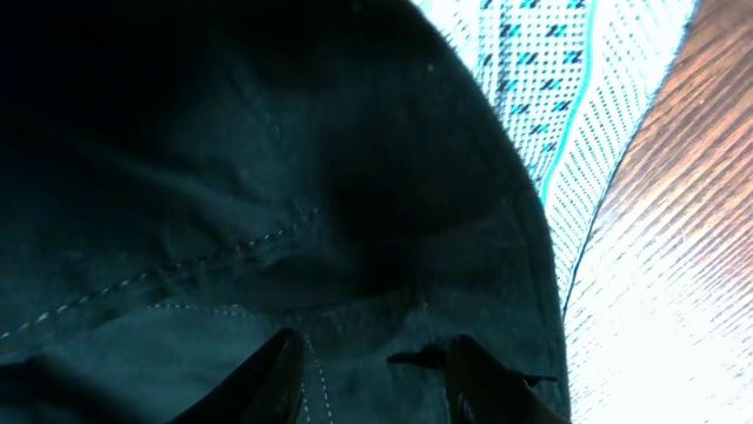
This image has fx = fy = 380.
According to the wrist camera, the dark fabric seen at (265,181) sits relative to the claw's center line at 2.3cm up.
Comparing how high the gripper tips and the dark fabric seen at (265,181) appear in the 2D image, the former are lower.
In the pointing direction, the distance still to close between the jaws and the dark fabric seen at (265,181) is 5.3cm.
